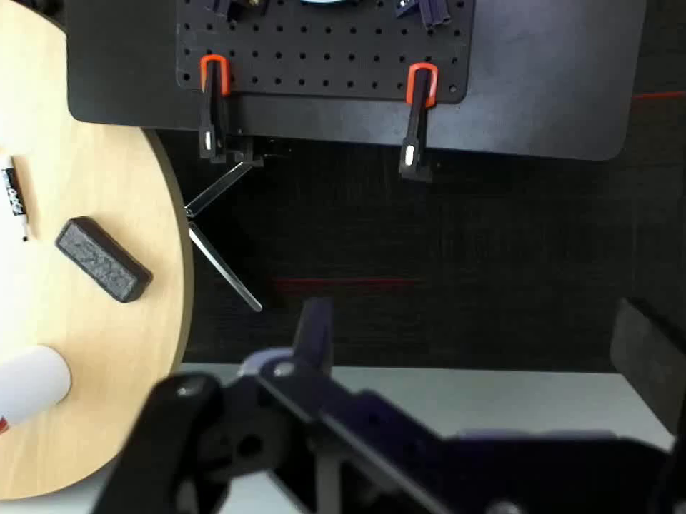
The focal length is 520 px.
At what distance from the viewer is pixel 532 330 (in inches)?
54.36

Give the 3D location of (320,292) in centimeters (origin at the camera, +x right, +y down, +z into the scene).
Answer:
(-6.2, 10.0, 148.8)

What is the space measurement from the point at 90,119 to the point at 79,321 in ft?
0.962

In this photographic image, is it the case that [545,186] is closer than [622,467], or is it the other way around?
[622,467]

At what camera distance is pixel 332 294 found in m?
1.481

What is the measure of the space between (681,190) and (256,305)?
114.1cm

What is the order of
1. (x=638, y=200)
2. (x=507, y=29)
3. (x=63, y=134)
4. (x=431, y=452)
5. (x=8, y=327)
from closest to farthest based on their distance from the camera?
(x=431, y=452) < (x=507, y=29) < (x=63, y=134) < (x=8, y=327) < (x=638, y=200)

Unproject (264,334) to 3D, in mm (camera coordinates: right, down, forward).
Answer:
(-228, 226, 1544)

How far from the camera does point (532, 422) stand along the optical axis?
0.995 meters

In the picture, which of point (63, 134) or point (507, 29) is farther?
point (63, 134)

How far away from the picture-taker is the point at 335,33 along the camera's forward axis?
54.0 centimetres

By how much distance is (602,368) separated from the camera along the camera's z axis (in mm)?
1354

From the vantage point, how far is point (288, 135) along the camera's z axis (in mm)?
574

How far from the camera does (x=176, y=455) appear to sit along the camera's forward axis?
0.090 meters

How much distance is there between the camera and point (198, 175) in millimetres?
1523

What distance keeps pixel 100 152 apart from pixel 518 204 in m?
1.000

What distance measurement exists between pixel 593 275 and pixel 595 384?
31.0 centimetres

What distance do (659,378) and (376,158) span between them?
130.2 cm

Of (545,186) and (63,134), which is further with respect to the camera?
(545,186)

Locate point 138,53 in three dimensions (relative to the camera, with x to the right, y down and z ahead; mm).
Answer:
(-224, -224, 592)

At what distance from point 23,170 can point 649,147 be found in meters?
1.302

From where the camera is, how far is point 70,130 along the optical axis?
71.0 cm

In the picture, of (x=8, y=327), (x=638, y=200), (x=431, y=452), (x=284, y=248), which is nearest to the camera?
(x=431, y=452)
